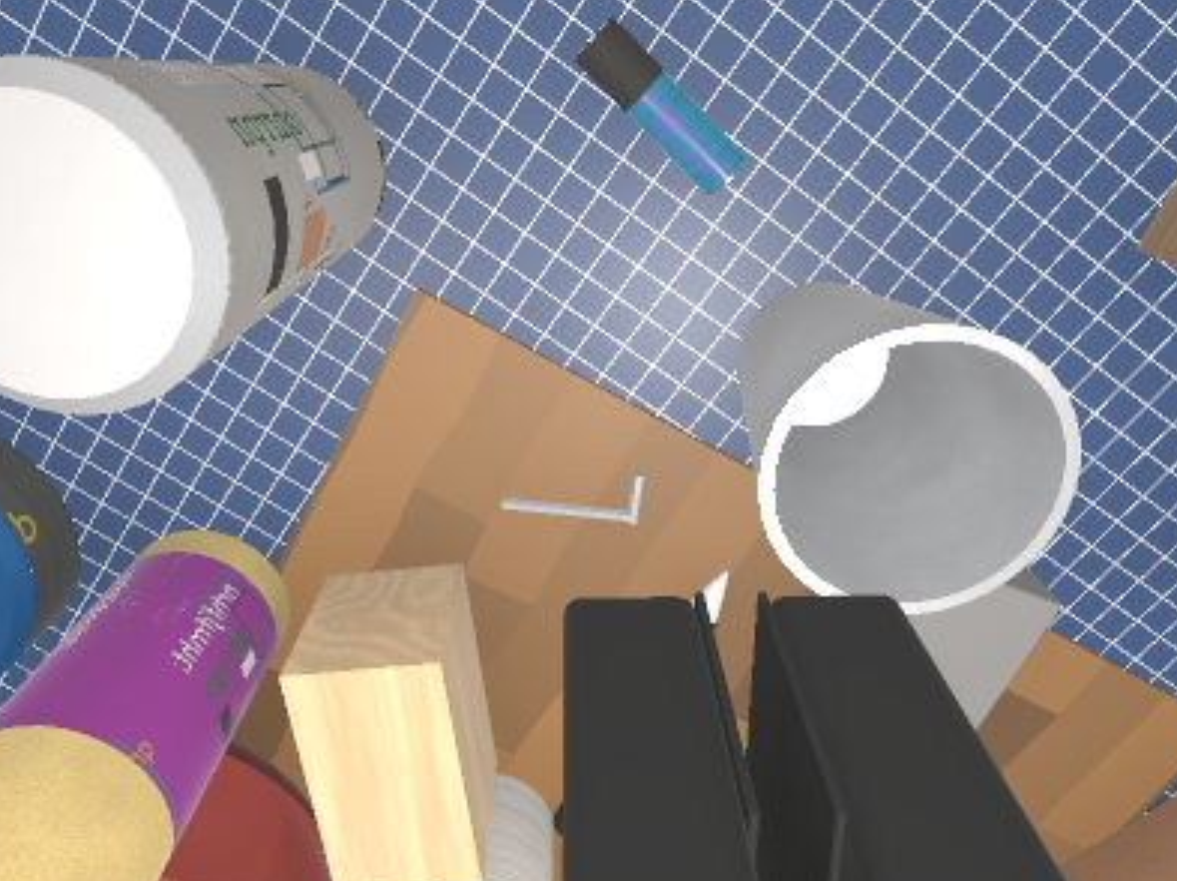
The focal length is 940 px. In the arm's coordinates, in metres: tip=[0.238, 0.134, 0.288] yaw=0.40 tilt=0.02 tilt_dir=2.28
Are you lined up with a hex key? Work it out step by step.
Hex key: at (585, 510)
Where the gripper would land: (619, 268)
Offset right in the picture ≈ -0.010 m
Offset up in the picture ≈ -0.074 m
Picture right, in the arm's axes = (cos(yaw), sin(yaw)) = (cos(0.40), sin(0.40)) = (0.921, 0.389)
Picture up, in the arm's axes = (-sin(yaw), cos(yaw)) = (-0.389, 0.921)
Move = offset right × picture right + offset up × picture up = -0.010 × (0.921, 0.389) + (-0.074) × (-0.389, 0.921) = (0.020, -0.072) m
Goal = tip + move = (0.238, 0.134) + (0.020, -0.072) = (0.258, 0.062) m
Length of the move = √(0.020² + (-0.072)²) = 0.075 m
Lined up (within 0.02 m)? 0.075 ≥ 0.02, so no
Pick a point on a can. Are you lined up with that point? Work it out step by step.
Can: at (115, 214)
Where the gripper would land: (619, 268)
Offset right in the picture ≈ -0.078 m
Offset up in the picture ≈ 0.035 m
Picture right, in the arm's axes = (cos(yaw), sin(yaw)) = (cos(0.40), sin(0.40)) = (0.921, 0.389)
Picture up, in the arm's axes = (-sin(yaw), cos(yaw)) = (-0.389, 0.921)
Move = offset right × picture right + offset up × picture up = -0.078 × (0.921, 0.389) + 0.035 × (-0.389, 0.921) = (-0.085, 0.002) m
Goal = tip + move = (0.238, 0.134) + (-0.085, 0.002) = (0.153, 0.136) m
Length of the move = √((-0.085)² + 0.002²) = 0.085 m
Lined up (within 0.02 m)? 0.085 ≥ 0.02, so no
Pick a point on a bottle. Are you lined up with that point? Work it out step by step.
Bottle: at (37, 846)
Where the gripper would land: (619, 268)
Offset right in the picture ≈ -0.121 m
Offset up in the picture ≈ -0.089 m
Picture right, in the arm's axes = (cos(yaw), sin(yaw)) = (cos(0.40), sin(0.40)) = (0.921, 0.389)
Picture up, in the arm's axes = (-sin(yaw), cos(yaw)) = (-0.389, 0.921)
Move = offset right × picture right + offset up × picture up = -0.121 × (0.921, 0.389) + (-0.089) × (-0.389, 0.921) = (-0.077, -0.129) m
Goal = tip + move = (0.238, 0.134) + (-0.077, -0.129) = (0.161, 0.005) m
Length of the move = √((-0.077)² + (-0.129)²) = 0.150 m
Lined up (within 0.02 m)? 0.150 ≥ 0.02, so no
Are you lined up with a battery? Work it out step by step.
Battery: at (660, 106)
Where the gripper would land: (619, 268)
Offset right in the picture ≈ 0.010 m
Offset up in the picture ≈ 0.044 m
Picture right, in the arm's axes = (cos(yaw), sin(yaw)) = (cos(0.40), sin(0.40)) = (0.921, 0.389)
Picture up, in the arm's axes = (-sin(yaw), cos(yaw)) = (-0.389, 0.921)
Move = offset right × picture right + offset up × picture up = 0.010 × (0.921, 0.389) + 0.044 × (-0.389, 0.921) = (-0.008, 0.044) m
Goal = tip + move = (0.238, 0.134) + (-0.008, 0.044) = (0.230, 0.178) m
Length of the move = √((-0.008)² + 0.044²) = 0.045 m
Lined up (within 0.02 m)? 0.045 ≥ 0.02, so no
